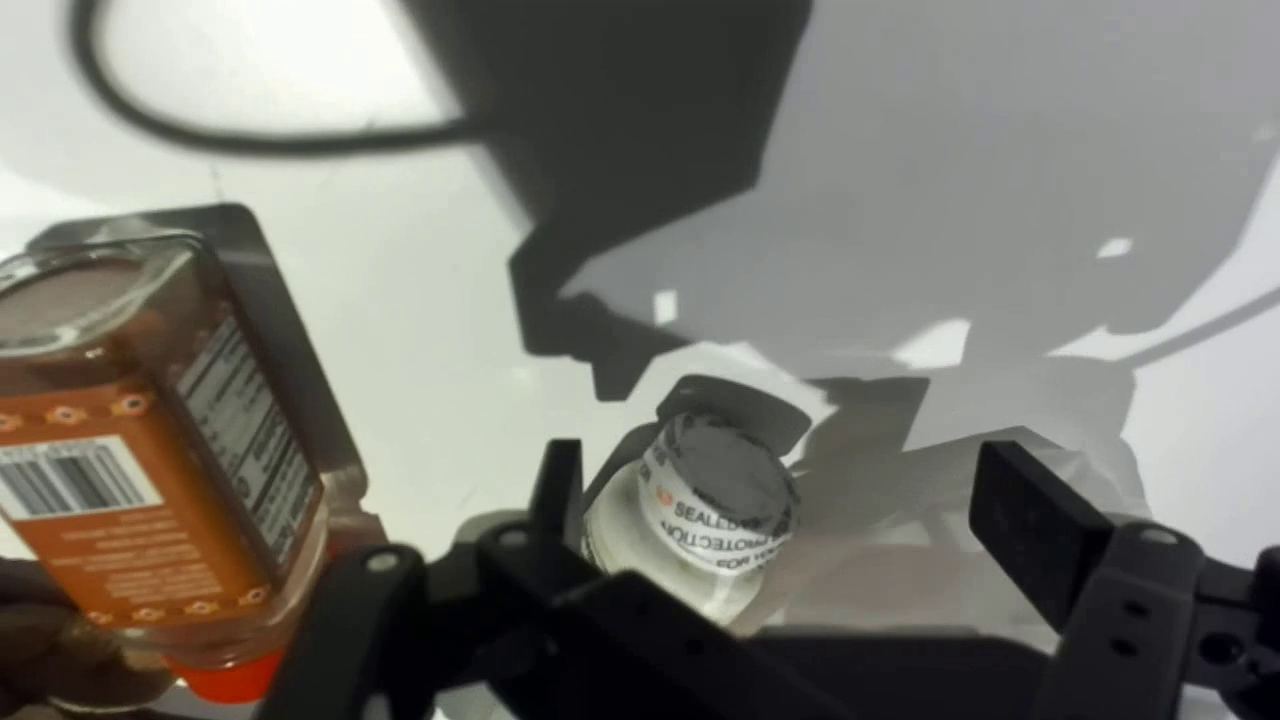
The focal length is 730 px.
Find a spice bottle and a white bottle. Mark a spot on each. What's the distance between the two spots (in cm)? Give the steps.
Spice bottle: pixel (162, 491), depth ≈ 13.7 cm
White bottle: pixel (691, 513), depth ≈ 15.7 cm
Offset across the image ≈ 10.1 cm
Depth offset = 15.7 − 13.7 = 2.0 cm
Total distance = √(offset across the image² + depth offset²) = √(10.1² + 2.0²) = 10.3 cm
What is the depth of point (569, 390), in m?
0.189
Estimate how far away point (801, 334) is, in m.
0.185
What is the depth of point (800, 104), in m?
0.149
